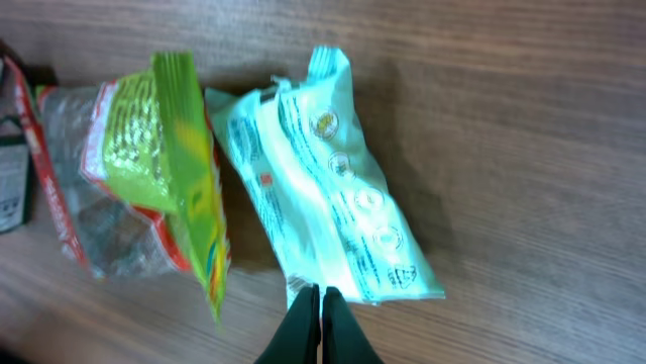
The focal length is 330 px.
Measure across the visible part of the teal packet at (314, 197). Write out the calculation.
True size ≈ 5.7 cm
Edges: (261, 220), (380, 170)
Size in pixels = sqrt((380 - 261)^2 + (220 - 170)^2) = 129 px
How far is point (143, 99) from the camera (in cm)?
14.3
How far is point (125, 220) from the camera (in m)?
0.189
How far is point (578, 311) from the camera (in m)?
0.147
